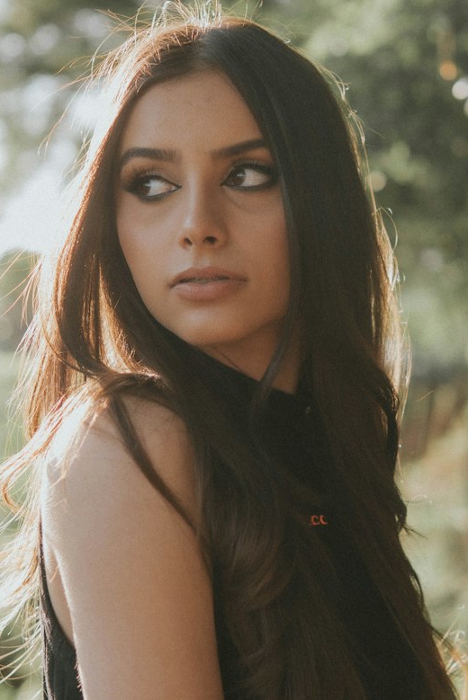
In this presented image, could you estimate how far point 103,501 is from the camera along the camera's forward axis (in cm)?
111

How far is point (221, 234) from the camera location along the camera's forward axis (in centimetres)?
134

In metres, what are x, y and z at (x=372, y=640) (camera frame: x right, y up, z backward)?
(0.16, -0.34, -1.36)

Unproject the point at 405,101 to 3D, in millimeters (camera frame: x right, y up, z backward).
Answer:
(1022, 1480, -6841)

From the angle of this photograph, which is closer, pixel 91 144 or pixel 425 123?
pixel 91 144

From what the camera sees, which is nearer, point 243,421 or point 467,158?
point 243,421

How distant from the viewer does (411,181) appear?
7.57m

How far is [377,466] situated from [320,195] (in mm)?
353

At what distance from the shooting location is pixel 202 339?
4.43 ft

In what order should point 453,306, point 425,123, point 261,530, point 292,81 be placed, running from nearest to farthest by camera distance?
point 261,530 < point 292,81 < point 425,123 < point 453,306

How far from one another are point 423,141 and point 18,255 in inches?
217

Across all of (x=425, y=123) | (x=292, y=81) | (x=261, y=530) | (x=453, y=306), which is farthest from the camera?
(x=453, y=306)

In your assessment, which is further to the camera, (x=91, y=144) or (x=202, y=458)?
(x=91, y=144)

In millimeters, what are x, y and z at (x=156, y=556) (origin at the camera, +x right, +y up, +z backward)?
(-74, -196, -1098)

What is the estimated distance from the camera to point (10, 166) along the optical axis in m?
11.0

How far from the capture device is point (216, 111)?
137cm

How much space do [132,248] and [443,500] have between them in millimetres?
9979

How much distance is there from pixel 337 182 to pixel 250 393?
29cm

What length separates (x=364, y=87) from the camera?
22.0 feet

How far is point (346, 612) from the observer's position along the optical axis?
135 cm

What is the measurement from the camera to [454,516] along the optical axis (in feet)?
33.3

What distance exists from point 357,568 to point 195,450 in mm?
319

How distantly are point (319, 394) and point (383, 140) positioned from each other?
5.08 m
